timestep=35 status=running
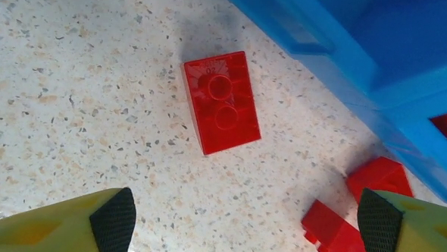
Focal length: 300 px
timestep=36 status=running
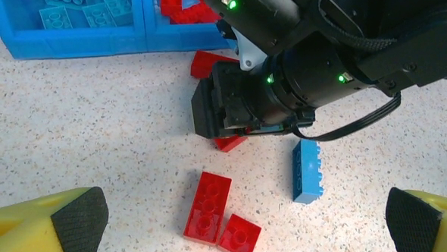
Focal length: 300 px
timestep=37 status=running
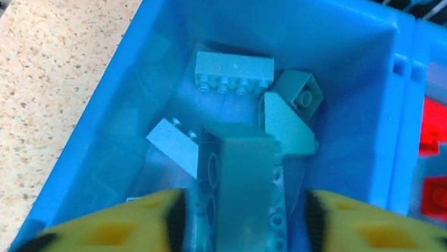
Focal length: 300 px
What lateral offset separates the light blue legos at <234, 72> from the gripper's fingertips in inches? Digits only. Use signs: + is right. -0.4
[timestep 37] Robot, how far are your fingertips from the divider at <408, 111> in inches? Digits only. 4.4
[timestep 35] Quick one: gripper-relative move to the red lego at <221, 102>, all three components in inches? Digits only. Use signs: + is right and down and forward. [-0.5, 0.0, 2.6]
